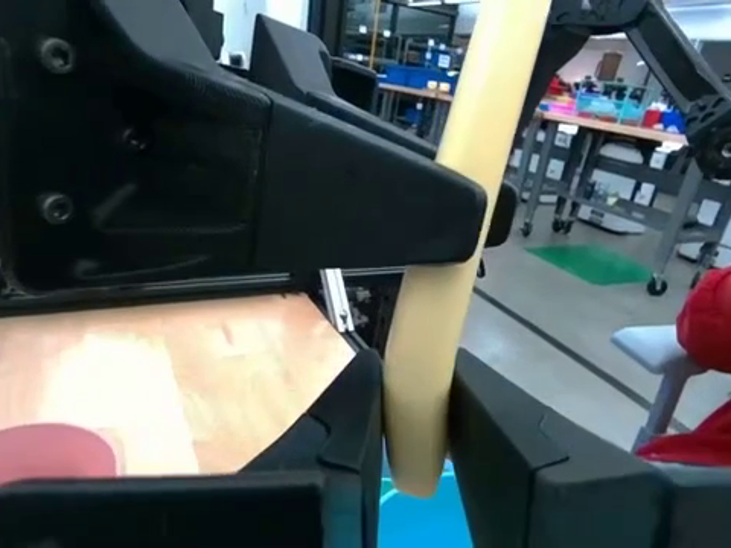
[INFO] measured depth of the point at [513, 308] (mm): 2817
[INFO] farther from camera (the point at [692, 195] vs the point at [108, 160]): point at [692, 195]
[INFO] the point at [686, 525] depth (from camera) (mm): 36
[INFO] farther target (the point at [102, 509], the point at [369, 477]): point at [369, 477]
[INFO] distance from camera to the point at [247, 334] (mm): 535
